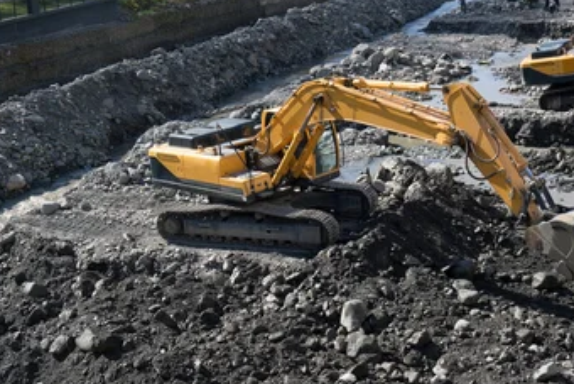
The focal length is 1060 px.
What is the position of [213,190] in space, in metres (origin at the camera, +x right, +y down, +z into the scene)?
(-1.20, -0.03, 17.31)

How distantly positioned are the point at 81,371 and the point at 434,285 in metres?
5.23

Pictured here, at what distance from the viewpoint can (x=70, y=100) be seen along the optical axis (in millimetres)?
28612

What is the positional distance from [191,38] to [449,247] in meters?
26.6

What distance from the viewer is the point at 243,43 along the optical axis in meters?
38.5

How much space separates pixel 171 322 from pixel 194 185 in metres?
3.28

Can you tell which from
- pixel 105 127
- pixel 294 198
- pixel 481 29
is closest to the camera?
pixel 294 198

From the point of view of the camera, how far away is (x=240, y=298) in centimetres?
1565

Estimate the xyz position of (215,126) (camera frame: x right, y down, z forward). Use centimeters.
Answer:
(-126, -115, 1852)

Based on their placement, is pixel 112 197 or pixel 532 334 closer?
pixel 532 334

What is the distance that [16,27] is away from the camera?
111 feet

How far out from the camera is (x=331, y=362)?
13603 mm

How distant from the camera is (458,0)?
5832cm

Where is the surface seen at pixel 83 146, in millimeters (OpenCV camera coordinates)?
(-5288, -1185, 27377)

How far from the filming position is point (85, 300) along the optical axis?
16079 mm

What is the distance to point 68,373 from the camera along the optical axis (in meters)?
14.4

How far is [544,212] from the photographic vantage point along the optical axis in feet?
52.3

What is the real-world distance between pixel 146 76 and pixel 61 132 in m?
5.46

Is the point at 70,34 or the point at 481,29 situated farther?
the point at 481,29

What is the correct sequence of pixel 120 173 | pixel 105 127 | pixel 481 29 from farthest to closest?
1. pixel 481 29
2. pixel 105 127
3. pixel 120 173

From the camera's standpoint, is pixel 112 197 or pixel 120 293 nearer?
pixel 120 293

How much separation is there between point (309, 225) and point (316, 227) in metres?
0.12

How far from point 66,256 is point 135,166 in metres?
5.02
